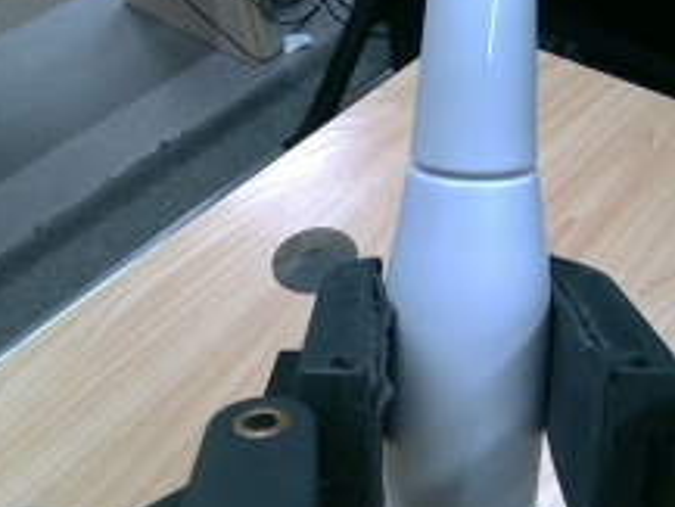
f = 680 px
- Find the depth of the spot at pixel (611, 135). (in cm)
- The camera sees the spot at pixel (611, 135) at a depth of 41.9 centimeters.
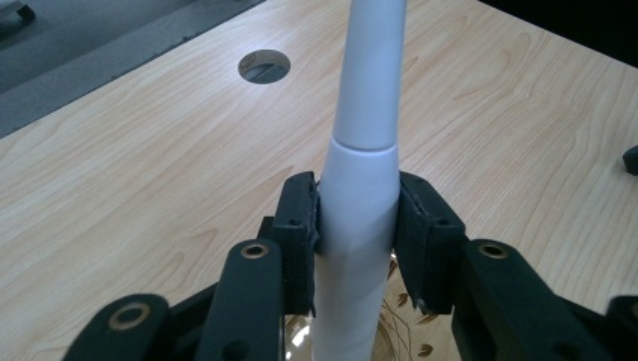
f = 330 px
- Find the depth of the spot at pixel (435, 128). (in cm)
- The camera sees the spot at pixel (435, 128) at a depth of 26.8 centimeters.
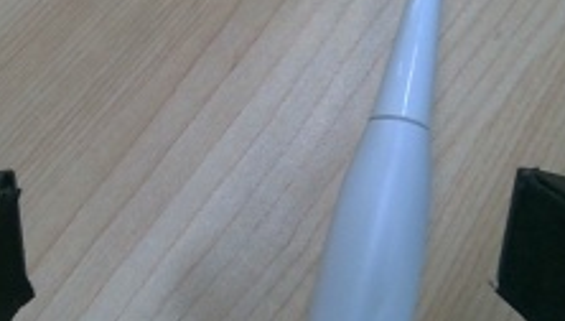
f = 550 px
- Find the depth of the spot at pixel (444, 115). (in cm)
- The camera sees the spot at pixel (444, 115) at a depth of 16.5 centimeters.
